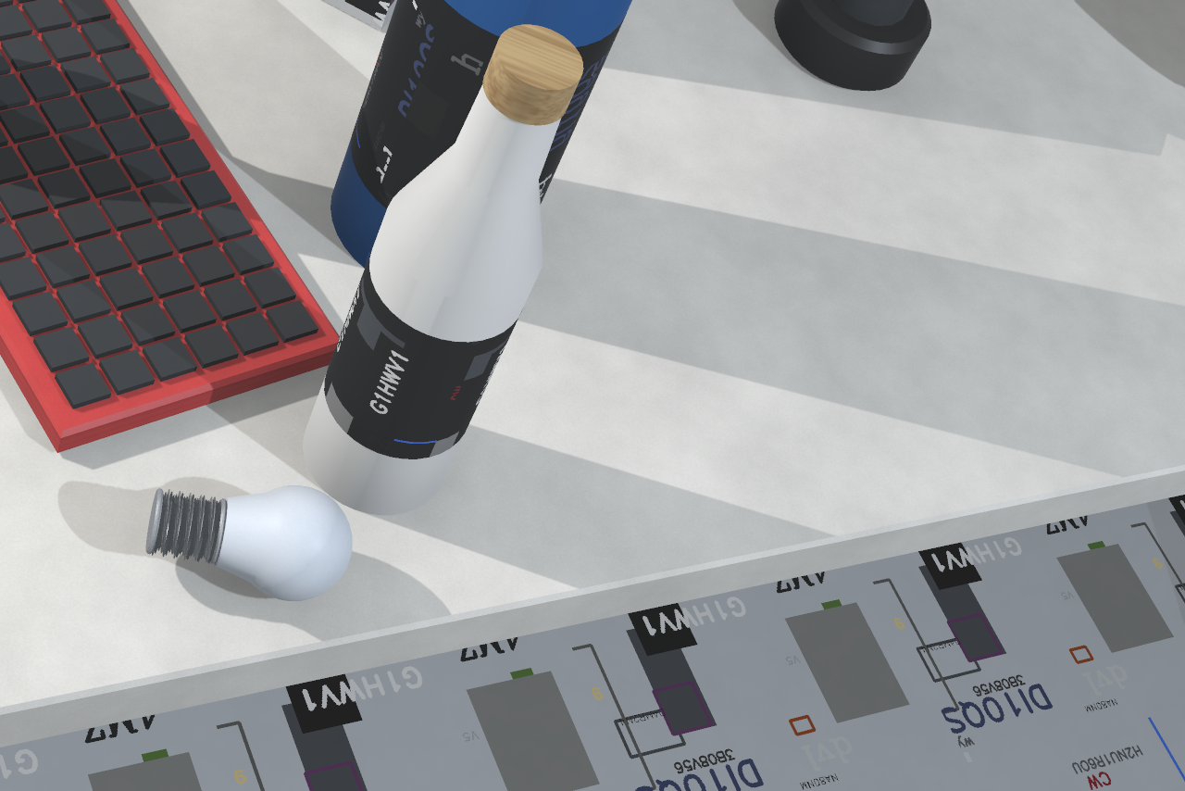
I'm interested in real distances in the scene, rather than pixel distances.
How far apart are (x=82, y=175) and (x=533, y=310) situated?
0.204 m

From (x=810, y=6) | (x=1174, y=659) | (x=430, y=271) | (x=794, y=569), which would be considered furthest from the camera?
(x=1174, y=659)

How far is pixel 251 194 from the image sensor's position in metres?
0.940

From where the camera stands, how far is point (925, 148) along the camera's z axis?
1109 millimetres

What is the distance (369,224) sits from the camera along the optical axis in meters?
0.918

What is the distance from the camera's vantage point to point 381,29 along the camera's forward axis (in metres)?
1.029

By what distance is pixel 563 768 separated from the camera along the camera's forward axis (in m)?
1.857

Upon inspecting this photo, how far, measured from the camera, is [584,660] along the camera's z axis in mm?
1932

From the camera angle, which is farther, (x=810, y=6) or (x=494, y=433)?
(x=810, y=6)

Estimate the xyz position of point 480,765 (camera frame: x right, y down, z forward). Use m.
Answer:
(-0.096, 0.319, 1.832)

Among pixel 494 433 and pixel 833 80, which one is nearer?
pixel 494 433

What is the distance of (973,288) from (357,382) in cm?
37.6

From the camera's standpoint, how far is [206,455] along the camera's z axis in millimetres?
849

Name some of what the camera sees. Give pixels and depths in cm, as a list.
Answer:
- bottle (442,289): 75.3 cm

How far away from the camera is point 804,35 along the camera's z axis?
43.37 inches

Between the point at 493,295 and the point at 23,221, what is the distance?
229 millimetres

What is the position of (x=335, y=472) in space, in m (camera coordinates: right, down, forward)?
(-0.102, 0.031, 0.846)

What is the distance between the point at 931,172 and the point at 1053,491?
198 mm
